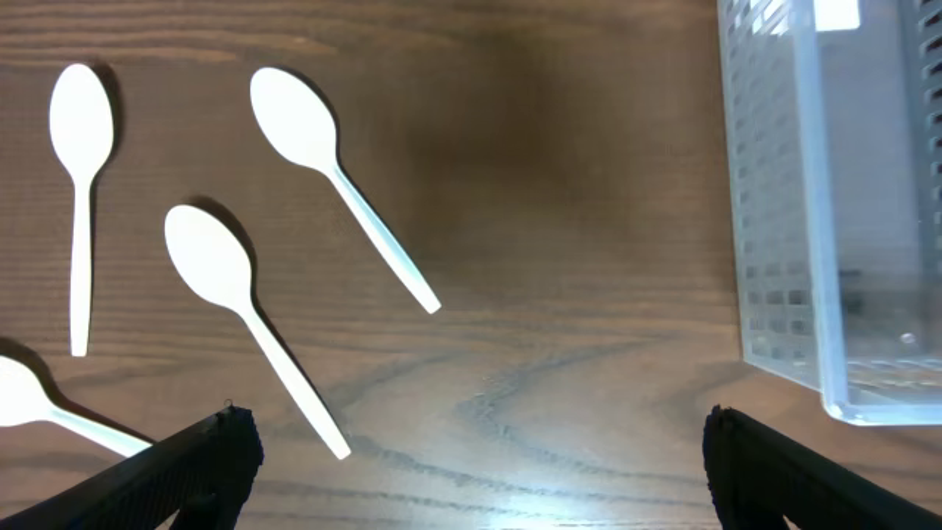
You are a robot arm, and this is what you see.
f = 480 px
I'm trying to aim at the white plastic utensil near (80, 108) — tell me the sideways and up/down shift.
1. right by 0.24 m, then down by 0.03 m
2. right by 0.24 m, then up by 0.03 m
3. left by 0.24 m, then down by 0.03 m
4. left by 0.24 m, then up by 0.03 m
-> 4.
